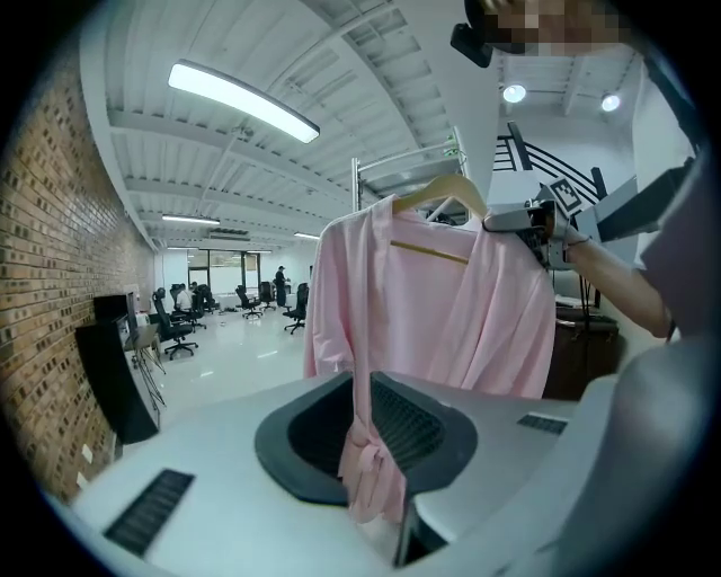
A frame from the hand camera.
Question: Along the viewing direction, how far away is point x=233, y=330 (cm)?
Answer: 397.0 cm

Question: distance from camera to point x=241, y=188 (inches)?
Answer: 104.1 in

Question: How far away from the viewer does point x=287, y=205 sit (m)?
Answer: 3.770 m

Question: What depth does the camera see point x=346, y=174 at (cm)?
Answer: 272.3 cm

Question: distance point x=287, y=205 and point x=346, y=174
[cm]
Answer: 187.2 cm

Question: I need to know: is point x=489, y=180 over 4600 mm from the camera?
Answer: nope

